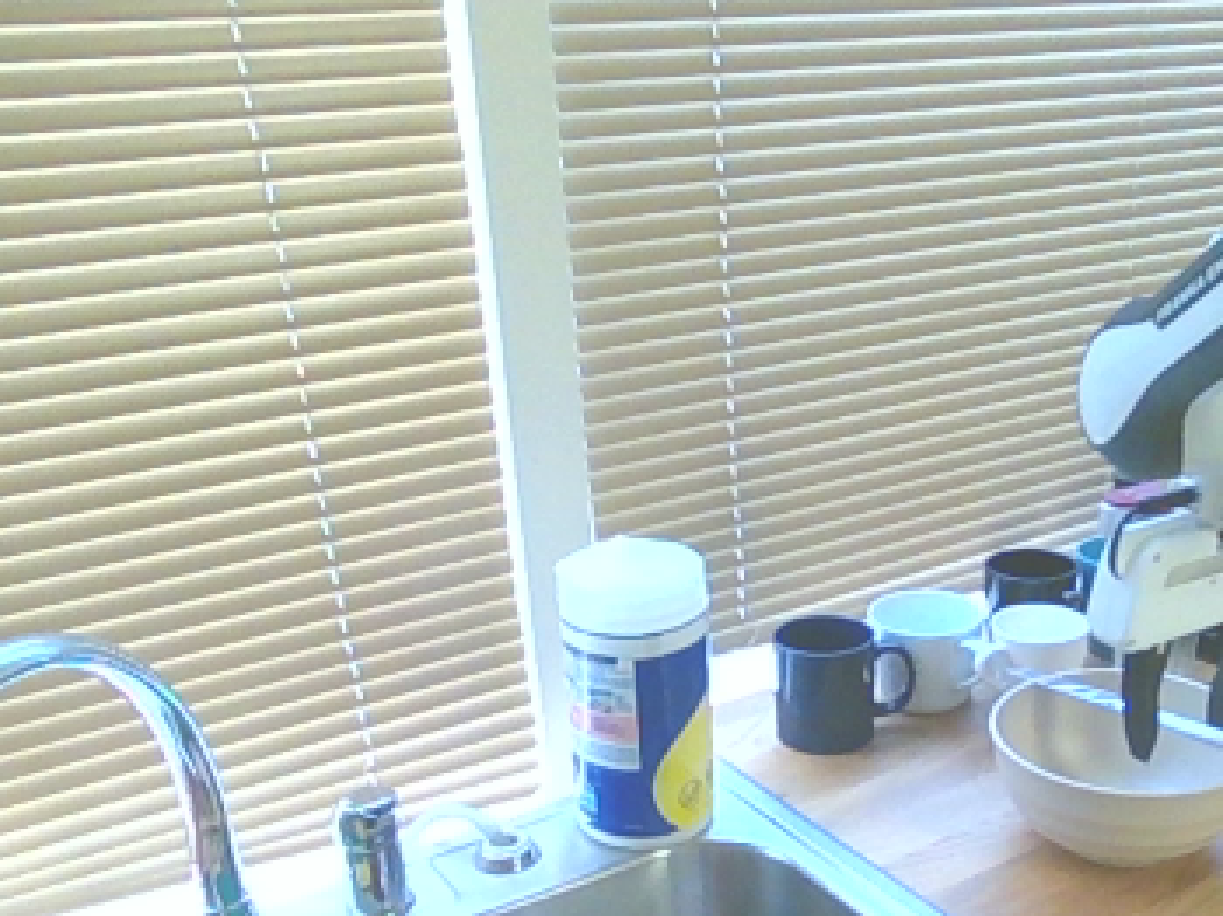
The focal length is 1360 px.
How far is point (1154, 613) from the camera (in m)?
0.858
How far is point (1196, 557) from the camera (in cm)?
86.4
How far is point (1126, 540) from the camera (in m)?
0.839
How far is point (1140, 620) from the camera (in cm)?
85.3
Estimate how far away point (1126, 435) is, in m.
0.728
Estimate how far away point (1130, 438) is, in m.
0.727
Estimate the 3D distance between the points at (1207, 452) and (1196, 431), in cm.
1.9
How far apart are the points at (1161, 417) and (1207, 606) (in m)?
0.220
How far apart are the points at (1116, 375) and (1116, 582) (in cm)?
16.3
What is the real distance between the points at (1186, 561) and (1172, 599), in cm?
2.6
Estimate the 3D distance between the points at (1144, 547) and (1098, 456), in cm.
10.2
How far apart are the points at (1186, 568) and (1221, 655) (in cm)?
12.7
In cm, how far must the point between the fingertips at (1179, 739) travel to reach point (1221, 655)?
6.6
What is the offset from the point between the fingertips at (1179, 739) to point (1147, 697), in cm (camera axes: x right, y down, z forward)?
-4.2, -3.2, -5.8
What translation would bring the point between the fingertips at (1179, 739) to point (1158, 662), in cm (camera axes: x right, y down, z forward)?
-3.8, -5.5, -6.6
